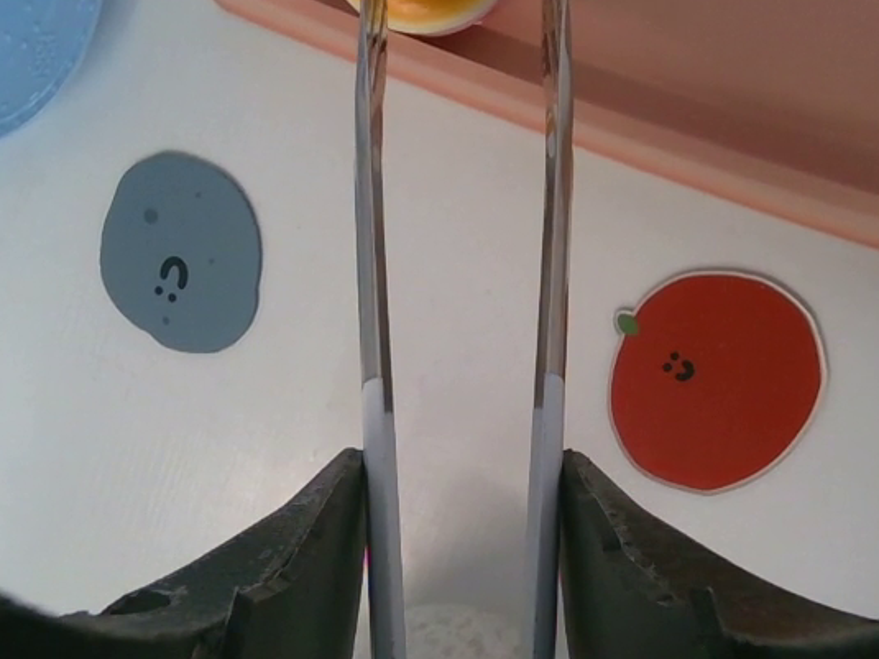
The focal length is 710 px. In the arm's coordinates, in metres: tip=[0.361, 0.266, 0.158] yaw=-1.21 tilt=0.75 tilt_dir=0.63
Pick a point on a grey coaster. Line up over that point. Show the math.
Grey coaster: pixel (178, 244)
Where the gripper would land: (552, 363)
Error right in the image ≈ -0.170 m
Error up in the image ≈ 0.048 m
Image right, in the arm's axes = (cos(yaw), sin(yaw)) = (cos(-1.21), sin(-1.21)) = (0.353, -0.936)
Image up, in the arm's axes = (-sin(yaw), cos(yaw)) = (0.936, 0.353)
Move = error right × image right + error up × image up = -0.170 × (0.353, -0.936) + 0.048 × (0.936, 0.353) = (-0.015, 0.176) m
Goal = tip + move = (0.361, 0.266) + (-0.015, 0.176) = (0.346, 0.442) m
Length of the move = √((-0.015)² + 0.176²) = 0.177 m
Lined up before moving (within 0.02 m)? 0.177 ≥ 0.02, so no
